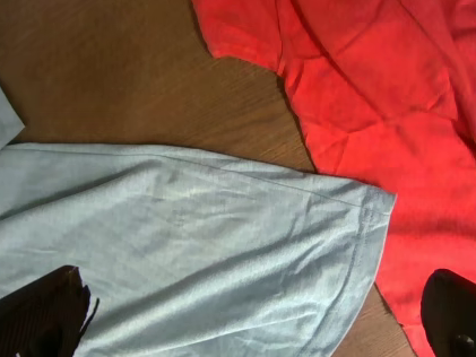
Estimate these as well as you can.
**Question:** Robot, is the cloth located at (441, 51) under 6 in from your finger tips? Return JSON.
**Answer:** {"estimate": false}

